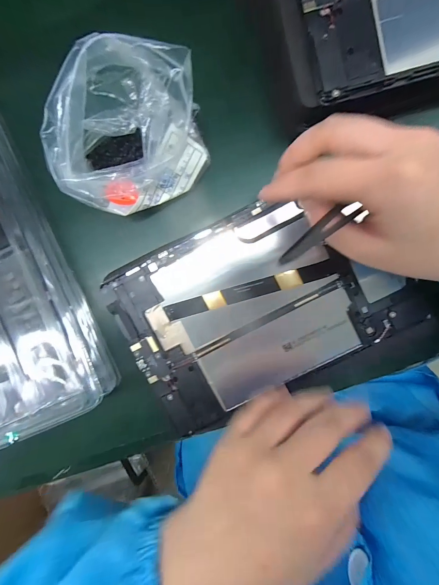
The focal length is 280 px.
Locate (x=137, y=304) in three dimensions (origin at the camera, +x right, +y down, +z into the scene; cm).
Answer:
(-6.8, 1.0, 23.4)

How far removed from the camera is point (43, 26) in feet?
2.278

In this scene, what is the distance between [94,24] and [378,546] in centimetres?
114.0

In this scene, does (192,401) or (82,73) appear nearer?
(82,73)

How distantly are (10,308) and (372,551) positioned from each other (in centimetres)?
30.1

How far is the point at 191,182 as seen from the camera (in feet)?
0.783

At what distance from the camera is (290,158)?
0.537 feet

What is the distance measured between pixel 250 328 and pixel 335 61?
0.649 feet

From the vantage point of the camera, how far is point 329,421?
0.168 metres

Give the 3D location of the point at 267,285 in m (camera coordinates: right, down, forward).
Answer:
(0.040, -0.006, 0.233)

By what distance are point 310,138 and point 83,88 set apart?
158 mm

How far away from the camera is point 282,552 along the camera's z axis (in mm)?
134

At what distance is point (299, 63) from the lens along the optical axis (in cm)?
18.9

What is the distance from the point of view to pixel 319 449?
15.5cm

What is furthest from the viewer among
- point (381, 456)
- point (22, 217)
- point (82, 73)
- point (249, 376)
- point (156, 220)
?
point (249, 376)

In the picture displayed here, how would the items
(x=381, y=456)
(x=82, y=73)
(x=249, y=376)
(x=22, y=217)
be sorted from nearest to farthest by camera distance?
(x=381, y=456), (x=82, y=73), (x=22, y=217), (x=249, y=376)

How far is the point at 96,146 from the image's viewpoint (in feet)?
0.801

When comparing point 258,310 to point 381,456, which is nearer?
point 381,456

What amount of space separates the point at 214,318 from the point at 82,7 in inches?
38.36

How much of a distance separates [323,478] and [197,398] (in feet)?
0.394

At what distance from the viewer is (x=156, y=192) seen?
0.228 meters

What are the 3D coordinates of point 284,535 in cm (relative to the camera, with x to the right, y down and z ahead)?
(3.1, 11.8, 13.5)

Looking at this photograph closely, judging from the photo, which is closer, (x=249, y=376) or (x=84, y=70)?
(x=84, y=70)
